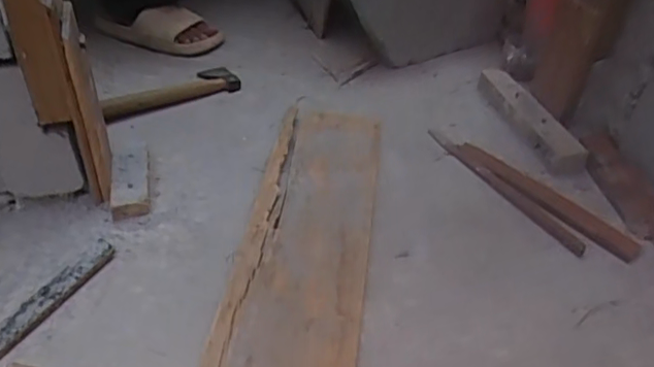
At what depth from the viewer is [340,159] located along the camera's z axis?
93.5 centimetres

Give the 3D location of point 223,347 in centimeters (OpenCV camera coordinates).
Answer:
(-11.7, 18.5, 65.6)

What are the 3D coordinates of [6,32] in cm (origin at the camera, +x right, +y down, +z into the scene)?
(-37.9, -17.9, 68.9)

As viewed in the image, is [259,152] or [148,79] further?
[148,79]

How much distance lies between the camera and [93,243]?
79.2 cm

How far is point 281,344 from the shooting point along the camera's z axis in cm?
66.7

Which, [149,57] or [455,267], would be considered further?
[149,57]

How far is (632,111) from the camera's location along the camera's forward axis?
90.8cm

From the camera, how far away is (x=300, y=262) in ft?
2.477

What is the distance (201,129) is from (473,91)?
50.8cm

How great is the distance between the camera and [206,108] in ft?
3.510

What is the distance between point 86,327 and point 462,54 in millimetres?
892

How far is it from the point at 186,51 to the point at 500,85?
0.654 metres

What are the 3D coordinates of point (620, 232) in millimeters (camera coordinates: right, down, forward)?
(425, 71, 842)

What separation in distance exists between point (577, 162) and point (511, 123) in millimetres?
134

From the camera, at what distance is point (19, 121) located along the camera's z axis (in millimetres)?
759

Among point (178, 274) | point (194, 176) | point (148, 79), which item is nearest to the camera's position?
point (178, 274)

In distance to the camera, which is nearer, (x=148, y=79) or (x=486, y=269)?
(x=486, y=269)

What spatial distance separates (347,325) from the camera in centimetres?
69.4

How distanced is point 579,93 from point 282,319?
2.015 ft

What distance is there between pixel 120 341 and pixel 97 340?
27mm

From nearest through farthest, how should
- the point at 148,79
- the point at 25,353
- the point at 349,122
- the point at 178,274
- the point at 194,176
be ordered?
the point at 25,353, the point at 178,274, the point at 194,176, the point at 349,122, the point at 148,79

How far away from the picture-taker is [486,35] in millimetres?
1222
